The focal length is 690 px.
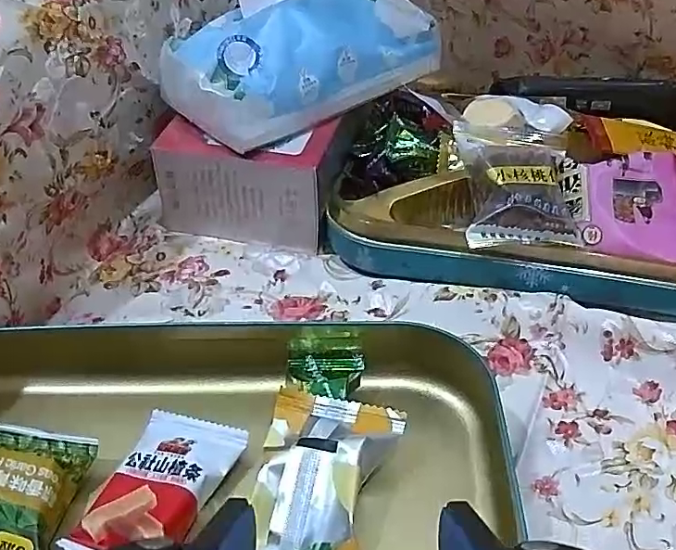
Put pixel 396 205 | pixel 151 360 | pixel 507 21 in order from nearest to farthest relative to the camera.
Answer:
pixel 151 360 → pixel 396 205 → pixel 507 21

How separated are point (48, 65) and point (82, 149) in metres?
0.06

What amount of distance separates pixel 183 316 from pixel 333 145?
0.405 ft

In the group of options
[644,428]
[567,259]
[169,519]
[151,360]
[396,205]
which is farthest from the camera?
[396,205]

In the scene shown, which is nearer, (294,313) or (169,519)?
(169,519)

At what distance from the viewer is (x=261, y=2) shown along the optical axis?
35.9cm

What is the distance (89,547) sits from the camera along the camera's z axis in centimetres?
23.4

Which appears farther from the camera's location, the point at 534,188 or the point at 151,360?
the point at 534,188

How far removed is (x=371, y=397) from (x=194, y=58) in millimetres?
200

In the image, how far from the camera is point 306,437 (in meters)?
0.26

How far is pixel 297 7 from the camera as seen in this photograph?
1.205ft

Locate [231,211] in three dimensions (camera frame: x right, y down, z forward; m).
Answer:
(-0.061, -0.036, 0.391)

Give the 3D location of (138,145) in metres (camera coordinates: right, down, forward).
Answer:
(-0.124, -0.082, 0.414)

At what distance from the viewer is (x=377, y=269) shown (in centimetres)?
36.2

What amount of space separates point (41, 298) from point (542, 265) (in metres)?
0.28

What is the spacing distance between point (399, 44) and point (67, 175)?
8.20 inches

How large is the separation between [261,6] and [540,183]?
176mm

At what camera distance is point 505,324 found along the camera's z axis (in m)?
0.33

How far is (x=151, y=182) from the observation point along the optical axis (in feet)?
1.47

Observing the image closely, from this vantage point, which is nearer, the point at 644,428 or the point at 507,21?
the point at 644,428

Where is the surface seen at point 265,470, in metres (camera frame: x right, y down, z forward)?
(-0.027, 0.072, 0.248)

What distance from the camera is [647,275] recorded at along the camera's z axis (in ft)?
1.06

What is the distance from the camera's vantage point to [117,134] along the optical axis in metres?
0.40
